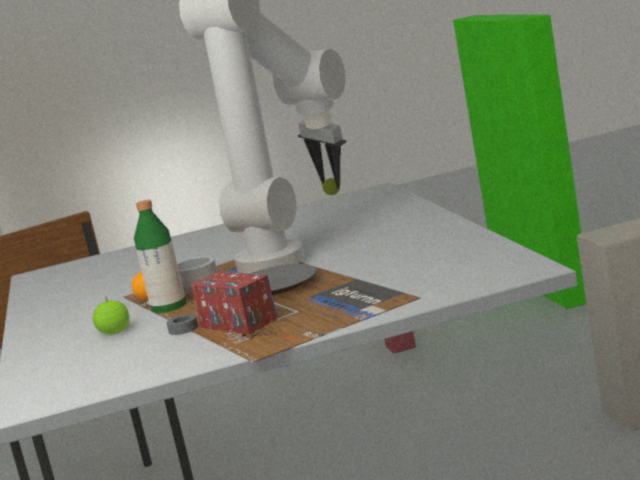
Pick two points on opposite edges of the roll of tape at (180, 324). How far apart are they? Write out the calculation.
Physical size ≈ 5.1 cm
Edges: (168, 328), (196, 321)
Size in pixels = sqrt((196 - 168)^2 + (328 - 321)^2) = 29 px
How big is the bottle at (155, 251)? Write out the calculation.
Physical size ≈ 21.6 cm
Edges: (143, 201), (170, 311)
Size in pixels = sqrt((170 - 143)^2 + (311 - 201)^2) = 113 px
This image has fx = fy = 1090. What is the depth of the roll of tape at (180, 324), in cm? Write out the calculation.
Depth = focal length * physical size / size in pixels = 1090 * 5.1 / 29 = 191.7 cm
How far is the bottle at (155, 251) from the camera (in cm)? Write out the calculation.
Depth = focal length * physical size / size in pixels = 1090 * 21.6 / 113 = 208.4 cm
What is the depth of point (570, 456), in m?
3.01
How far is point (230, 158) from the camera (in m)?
2.19
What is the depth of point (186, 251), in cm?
254.4
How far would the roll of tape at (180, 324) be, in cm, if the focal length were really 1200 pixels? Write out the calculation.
Depth = focal length * physical size / size in pixels = 1200 * 5.1 / 29 = 211.0 cm
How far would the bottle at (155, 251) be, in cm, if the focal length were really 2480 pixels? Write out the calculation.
Depth = focal length * physical size / size in pixels = 2480 * 21.6 / 113 = 474.1 cm
